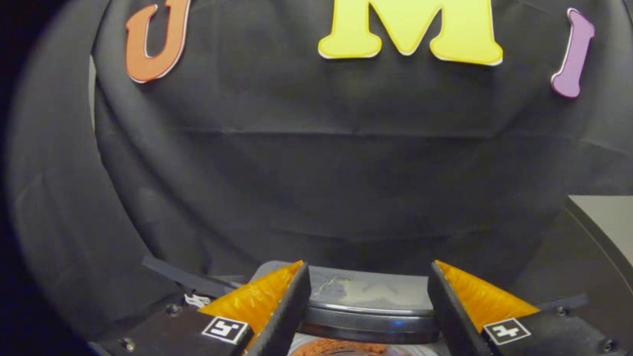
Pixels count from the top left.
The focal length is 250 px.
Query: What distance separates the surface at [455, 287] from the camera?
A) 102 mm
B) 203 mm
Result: A) 102 mm
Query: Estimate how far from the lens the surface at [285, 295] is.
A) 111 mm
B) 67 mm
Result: A) 111 mm
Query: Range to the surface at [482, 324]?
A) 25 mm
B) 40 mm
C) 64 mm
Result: C) 64 mm
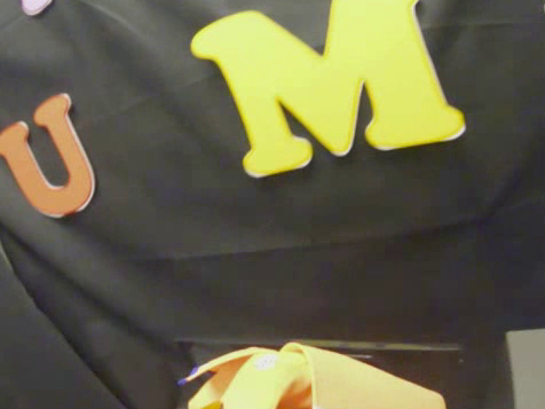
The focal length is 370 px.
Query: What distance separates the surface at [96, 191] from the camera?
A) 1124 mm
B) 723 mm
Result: B) 723 mm
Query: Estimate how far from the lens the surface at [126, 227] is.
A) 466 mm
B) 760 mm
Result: B) 760 mm
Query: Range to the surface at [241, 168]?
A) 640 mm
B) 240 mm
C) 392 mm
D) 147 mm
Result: A) 640 mm
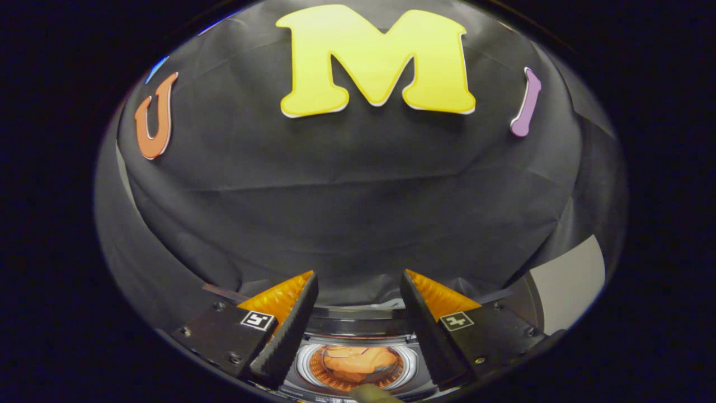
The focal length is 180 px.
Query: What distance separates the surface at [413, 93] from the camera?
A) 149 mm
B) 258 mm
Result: B) 258 mm
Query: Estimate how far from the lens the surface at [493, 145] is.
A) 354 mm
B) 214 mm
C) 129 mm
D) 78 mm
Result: A) 354 mm
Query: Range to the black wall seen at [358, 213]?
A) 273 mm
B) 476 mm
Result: B) 476 mm
